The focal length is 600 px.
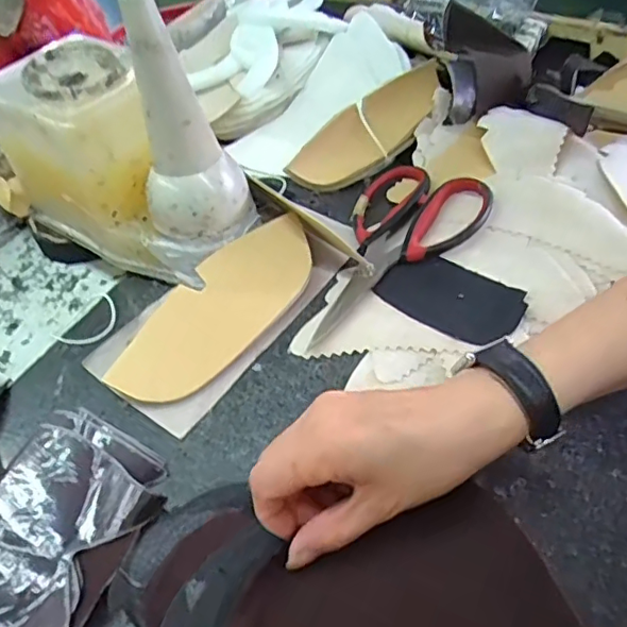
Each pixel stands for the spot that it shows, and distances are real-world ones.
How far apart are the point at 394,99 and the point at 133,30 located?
23.7cm

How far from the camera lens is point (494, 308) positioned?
394 millimetres

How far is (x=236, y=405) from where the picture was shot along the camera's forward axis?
0.376 m

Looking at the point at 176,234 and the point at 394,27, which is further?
the point at 394,27

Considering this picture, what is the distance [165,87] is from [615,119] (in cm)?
37.3

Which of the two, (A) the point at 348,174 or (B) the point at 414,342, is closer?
(B) the point at 414,342

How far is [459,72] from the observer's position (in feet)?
1.648

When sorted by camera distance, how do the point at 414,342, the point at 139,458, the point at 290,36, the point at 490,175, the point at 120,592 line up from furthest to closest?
the point at 290,36 → the point at 490,175 → the point at 414,342 → the point at 139,458 → the point at 120,592

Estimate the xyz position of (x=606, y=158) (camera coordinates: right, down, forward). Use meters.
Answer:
(0.237, -0.125, 0.484)

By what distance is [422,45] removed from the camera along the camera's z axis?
1.812 feet

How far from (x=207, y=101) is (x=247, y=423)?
301 millimetres

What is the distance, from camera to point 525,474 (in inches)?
13.10

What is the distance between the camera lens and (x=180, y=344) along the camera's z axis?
15.38 inches

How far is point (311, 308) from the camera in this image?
0.420 meters

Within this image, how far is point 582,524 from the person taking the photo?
1.035ft

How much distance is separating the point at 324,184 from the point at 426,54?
0.598ft

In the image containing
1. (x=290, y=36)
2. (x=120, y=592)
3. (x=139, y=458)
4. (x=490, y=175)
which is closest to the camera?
(x=120, y=592)

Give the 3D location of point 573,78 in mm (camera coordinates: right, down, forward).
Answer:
(247, -224, 568)

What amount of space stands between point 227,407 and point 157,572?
0.110 metres

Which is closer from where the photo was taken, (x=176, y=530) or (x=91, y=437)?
(x=176, y=530)

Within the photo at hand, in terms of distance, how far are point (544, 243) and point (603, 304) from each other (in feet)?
0.406

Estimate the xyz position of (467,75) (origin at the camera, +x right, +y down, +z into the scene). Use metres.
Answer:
(0.127, -0.197, 0.495)

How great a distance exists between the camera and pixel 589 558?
11.98 inches
